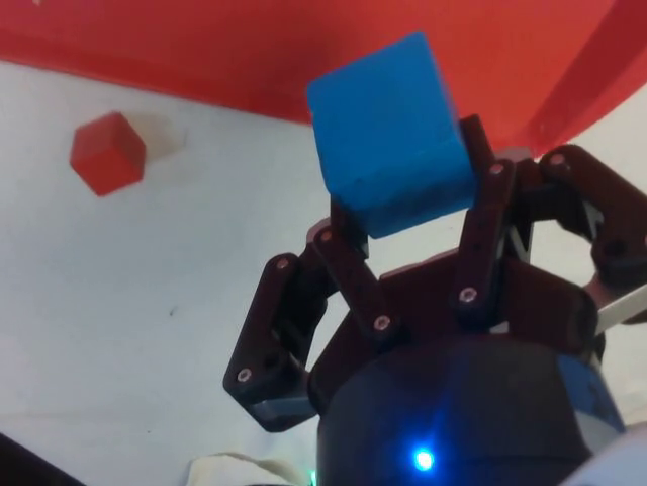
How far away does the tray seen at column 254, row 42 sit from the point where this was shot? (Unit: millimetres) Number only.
320
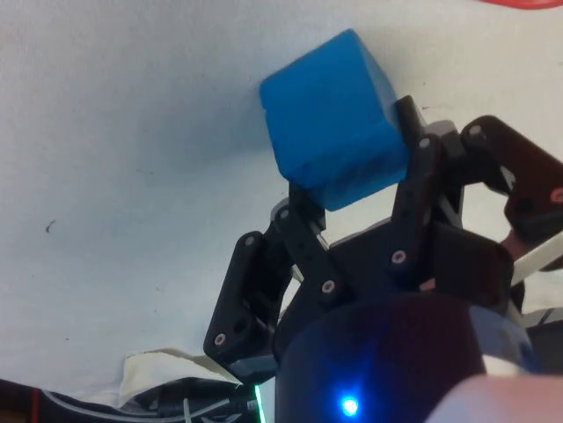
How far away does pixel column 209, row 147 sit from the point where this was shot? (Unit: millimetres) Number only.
279
